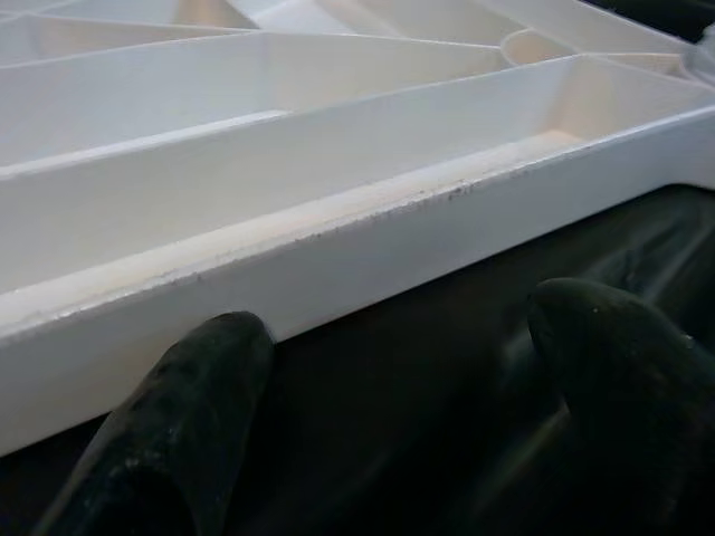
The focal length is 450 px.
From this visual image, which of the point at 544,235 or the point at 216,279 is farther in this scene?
the point at 544,235

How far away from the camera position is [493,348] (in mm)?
115

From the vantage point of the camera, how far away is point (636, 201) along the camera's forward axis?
16.3 centimetres

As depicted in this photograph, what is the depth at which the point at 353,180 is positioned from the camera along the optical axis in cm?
14.3

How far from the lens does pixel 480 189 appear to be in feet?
0.357

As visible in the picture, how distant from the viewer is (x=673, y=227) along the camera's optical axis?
154 millimetres

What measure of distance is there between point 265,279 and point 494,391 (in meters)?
0.061

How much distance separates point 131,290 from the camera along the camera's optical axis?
0.254ft

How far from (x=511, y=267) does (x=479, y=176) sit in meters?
0.038

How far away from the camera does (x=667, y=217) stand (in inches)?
6.21

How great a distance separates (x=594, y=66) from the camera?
0.173 m

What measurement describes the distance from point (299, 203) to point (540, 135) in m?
0.107

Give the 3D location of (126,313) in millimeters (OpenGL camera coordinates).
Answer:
(-40, -9, -79)

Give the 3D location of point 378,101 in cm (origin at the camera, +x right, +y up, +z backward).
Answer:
(0.6, 4.8, -13.4)

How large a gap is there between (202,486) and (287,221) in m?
0.081

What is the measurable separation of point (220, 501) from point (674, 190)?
18.4 centimetres

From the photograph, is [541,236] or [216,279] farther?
[541,236]

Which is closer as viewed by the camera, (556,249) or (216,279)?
(216,279)

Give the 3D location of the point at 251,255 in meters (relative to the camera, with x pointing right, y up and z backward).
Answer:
(-0.020, 0.001, -0.087)

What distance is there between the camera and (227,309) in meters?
0.091

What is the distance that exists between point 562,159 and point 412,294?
54 mm
